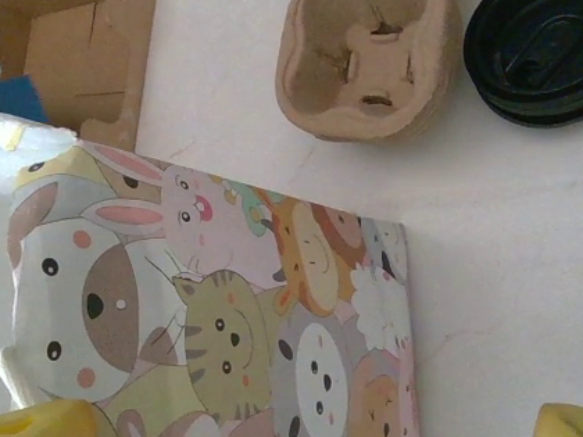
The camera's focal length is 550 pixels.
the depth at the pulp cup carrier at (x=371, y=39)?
13.9 in or so.
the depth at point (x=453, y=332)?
13.2 in or so.
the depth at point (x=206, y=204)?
7.7 in or so.
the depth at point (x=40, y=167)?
6.2 in or so.
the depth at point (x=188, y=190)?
7.5 in or so.
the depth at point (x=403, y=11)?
12.9 in or so.
